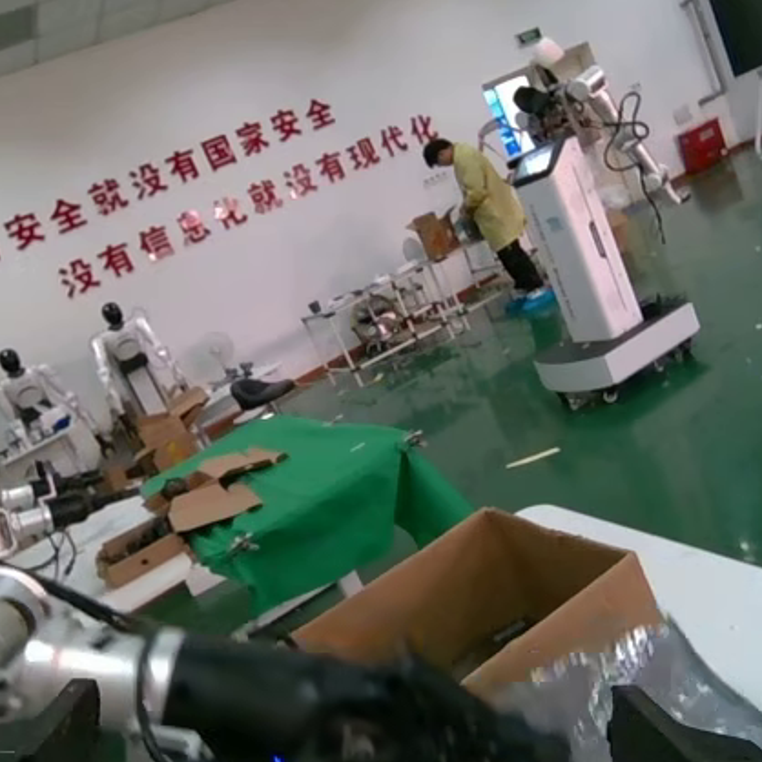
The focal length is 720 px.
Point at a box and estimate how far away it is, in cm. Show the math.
Pixel: (438, 234)
Edge pixels: (423, 215), (449, 252)
Size in the image = √((449 - 423)² + (252 - 215)²) = 45 px
Actual size ≈ 38.2 cm
Depth = focal length × actual size / size in the image = 720 × 38.2 / 45 = 611.2 cm
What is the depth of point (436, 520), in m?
1.34
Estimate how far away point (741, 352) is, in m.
3.19
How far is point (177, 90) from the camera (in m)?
5.90
